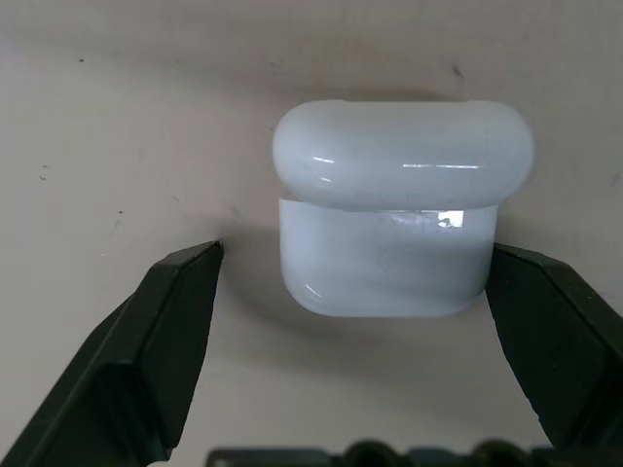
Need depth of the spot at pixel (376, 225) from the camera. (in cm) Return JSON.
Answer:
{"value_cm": 8.2}
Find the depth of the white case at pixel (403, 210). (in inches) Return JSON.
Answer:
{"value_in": 2.9}
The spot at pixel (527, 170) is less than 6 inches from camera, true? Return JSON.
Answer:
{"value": true}
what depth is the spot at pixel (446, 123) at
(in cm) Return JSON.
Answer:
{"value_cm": 6.9}
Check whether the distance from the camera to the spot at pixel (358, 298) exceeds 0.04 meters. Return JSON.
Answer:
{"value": true}
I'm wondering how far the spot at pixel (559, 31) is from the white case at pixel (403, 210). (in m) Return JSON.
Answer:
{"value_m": 0.057}
